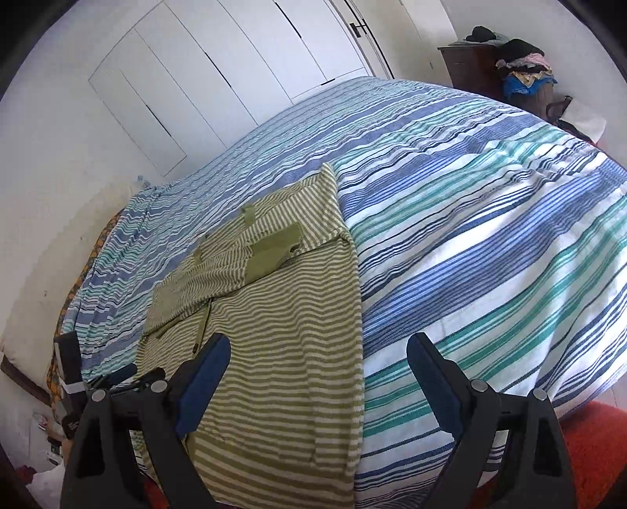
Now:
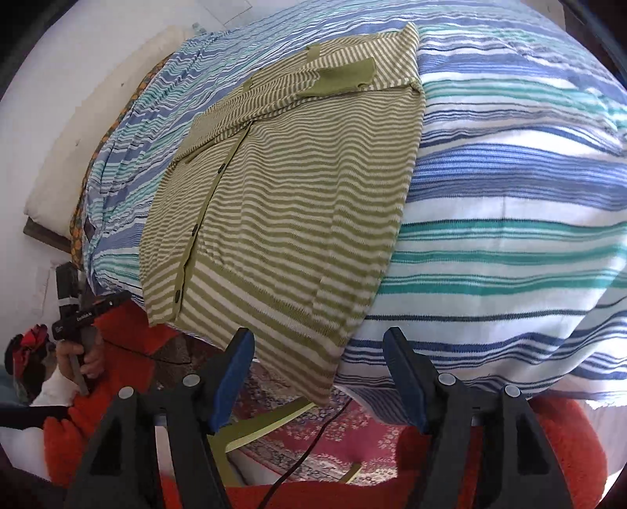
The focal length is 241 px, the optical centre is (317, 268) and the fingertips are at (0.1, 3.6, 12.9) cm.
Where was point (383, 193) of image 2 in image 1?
[343, 356]
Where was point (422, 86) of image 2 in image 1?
[349, 234]
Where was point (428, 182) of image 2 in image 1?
[377, 333]
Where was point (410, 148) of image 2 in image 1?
[354, 307]
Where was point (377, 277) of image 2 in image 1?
[358, 426]
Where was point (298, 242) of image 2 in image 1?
[286, 415]
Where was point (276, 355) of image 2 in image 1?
[296, 503]
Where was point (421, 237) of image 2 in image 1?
[384, 381]
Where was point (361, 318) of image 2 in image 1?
[358, 458]
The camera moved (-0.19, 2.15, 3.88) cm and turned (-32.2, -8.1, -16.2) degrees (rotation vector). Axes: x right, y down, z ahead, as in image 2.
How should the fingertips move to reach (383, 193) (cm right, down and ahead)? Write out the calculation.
Same point in image 1: (343, 356)
Lens distortion: too large to triangulate
Estimated depth ≈ 14.9 cm
Right of the camera ≈ 4.4 cm
Down from the camera ≈ -5.0 cm
From the fingertips = (right, down, depth) - fingertips = (4.4, -5.0, 14.9) - (0.1, 3.6, 12.9) = (4.3, -8.6, 2.0) cm
Between the fingers? no
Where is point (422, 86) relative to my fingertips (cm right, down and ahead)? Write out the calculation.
Same point in image 1: (349, 234)
Lens distortion: too large to triangulate
Estimated depth ≈ 18.0 cm
Right of the camera ≈ 11.0 cm
Down from the camera ≈ -19.0 cm
From the fingertips = (right, down, depth) - fingertips = (11.0, -19.0, 18.0) - (0.1, 3.6, 12.9) = (10.9, -22.6, 5.1) cm
Between the fingers? no
